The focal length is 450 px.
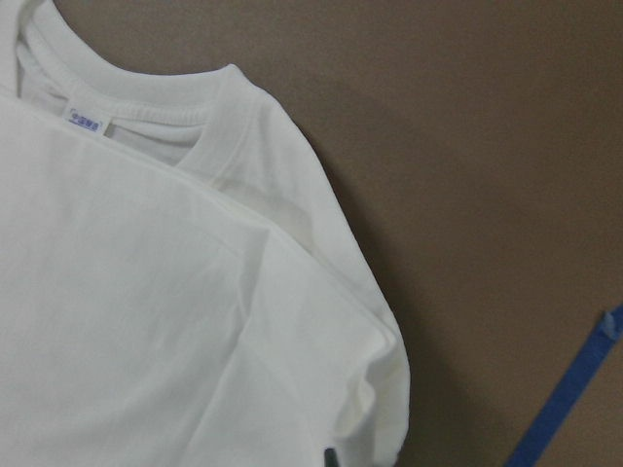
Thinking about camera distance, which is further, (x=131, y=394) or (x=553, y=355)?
(x=131, y=394)

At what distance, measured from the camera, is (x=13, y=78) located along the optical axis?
10.71 inches

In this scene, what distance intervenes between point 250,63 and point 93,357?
0.18 metres

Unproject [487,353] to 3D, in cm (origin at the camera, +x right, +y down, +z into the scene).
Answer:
(7.9, 5.5, 20.4)

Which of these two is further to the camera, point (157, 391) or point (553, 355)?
point (157, 391)

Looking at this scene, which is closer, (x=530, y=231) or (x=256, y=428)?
(x=530, y=231)

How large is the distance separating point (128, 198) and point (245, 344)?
0.343 ft

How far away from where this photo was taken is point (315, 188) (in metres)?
0.23

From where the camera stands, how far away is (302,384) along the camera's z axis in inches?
7.72

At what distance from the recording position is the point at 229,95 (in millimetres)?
238

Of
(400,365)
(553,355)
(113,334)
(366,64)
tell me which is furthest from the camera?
(113,334)

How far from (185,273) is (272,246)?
54 millimetres

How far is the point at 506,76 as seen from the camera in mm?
208

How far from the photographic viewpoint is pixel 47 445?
25.5cm

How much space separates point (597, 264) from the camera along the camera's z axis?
0.20 meters

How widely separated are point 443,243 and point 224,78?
0.14 meters

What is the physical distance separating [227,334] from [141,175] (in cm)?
9.9

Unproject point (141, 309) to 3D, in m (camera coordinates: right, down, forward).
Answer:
(-0.093, 0.042, 0.245)

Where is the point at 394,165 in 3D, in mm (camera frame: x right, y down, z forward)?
(40, -32, 218)

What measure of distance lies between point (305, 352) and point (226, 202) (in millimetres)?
89

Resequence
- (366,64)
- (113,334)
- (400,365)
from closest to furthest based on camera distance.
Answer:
1. (400,365)
2. (366,64)
3. (113,334)

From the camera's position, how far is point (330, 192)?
0.22m

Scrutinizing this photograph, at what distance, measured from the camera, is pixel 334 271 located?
208 mm
